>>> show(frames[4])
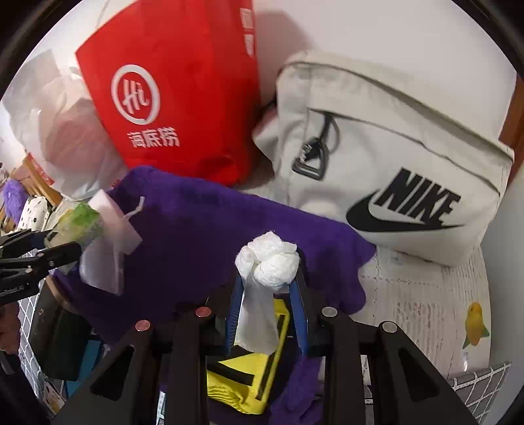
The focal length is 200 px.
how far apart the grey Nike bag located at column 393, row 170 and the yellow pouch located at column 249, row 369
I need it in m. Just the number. 0.201
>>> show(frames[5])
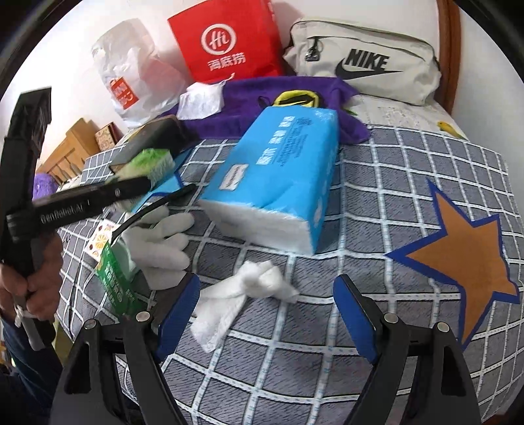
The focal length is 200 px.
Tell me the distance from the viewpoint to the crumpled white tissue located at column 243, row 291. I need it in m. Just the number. 0.145
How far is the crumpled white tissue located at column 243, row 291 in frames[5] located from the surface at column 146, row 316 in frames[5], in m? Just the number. 0.086
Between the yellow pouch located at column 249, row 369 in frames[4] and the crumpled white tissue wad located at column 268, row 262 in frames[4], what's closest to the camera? crumpled white tissue wad
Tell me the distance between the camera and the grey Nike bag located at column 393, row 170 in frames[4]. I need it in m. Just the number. 0.144
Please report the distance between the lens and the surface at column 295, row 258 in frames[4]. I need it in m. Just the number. 0.107
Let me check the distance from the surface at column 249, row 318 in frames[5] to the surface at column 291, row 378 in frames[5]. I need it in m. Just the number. 0.058
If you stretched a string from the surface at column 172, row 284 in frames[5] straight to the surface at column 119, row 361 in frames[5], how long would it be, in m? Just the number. 0.113
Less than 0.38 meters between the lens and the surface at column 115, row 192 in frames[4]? Yes.
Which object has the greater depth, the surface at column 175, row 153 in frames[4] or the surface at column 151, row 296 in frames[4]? surface at column 175, row 153 in frames[4]
